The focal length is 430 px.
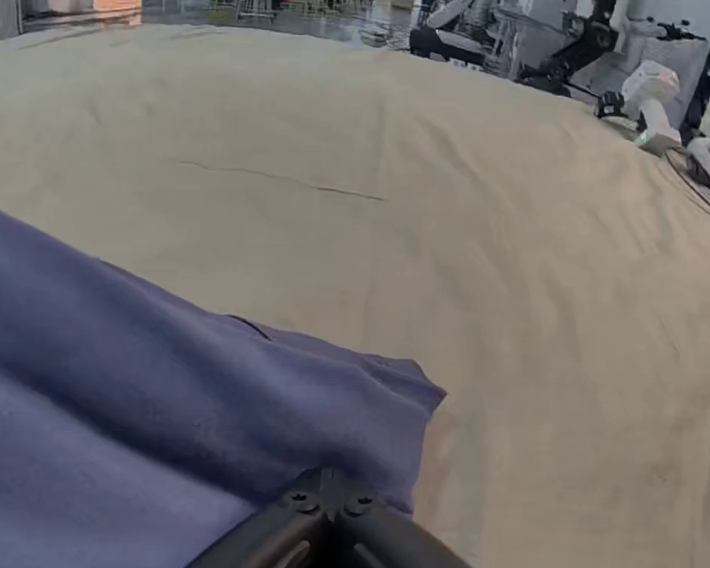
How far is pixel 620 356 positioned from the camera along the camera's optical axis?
19.8 centimetres

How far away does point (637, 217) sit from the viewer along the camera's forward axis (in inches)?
14.28

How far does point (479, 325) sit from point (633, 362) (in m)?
0.093

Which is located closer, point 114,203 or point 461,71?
point 114,203

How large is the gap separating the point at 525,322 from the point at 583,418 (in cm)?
5.8

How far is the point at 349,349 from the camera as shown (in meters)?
0.163

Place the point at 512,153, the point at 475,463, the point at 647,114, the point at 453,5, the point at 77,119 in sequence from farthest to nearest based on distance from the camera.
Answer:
the point at 453,5 > the point at 647,114 > the point at 512,153 > the point at 77,119 > the point at 475,463

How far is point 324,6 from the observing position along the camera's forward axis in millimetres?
5405

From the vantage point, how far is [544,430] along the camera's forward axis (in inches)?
6.08

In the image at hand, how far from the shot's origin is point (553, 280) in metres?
0.239

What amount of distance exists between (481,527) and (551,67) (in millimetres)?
2779

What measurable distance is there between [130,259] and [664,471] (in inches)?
10.48

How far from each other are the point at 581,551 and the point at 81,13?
7575mm

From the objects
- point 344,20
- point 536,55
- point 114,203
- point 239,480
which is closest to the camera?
point 239,480

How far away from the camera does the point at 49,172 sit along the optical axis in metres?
0.235

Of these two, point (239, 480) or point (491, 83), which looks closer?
point (239, 480)

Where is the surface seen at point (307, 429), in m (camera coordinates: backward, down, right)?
(-0.101, 0.036, -0.012)

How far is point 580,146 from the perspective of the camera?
52.1cm

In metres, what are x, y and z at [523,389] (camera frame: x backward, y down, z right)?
(-0.170, 0.045, 0.072)

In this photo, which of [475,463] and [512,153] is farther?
[512,153]

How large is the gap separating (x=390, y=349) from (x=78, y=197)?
203mm

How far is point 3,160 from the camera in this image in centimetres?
24.0

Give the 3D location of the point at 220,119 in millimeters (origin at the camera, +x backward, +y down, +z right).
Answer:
(-341, -144, -117)
